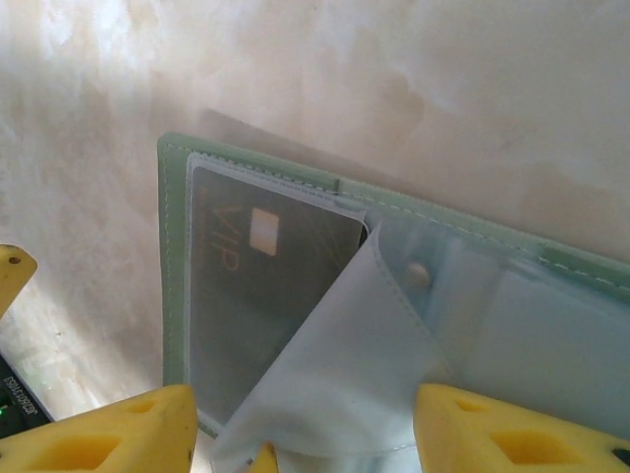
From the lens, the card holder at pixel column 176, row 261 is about 13 cm away.
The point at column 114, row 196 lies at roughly 17 cm from the camera.
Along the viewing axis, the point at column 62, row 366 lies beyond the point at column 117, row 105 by 9 cm.
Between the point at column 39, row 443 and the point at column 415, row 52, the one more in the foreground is the point at column 39, row 443.
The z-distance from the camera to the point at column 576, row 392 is 8 cm.
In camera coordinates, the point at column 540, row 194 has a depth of 8 cm.
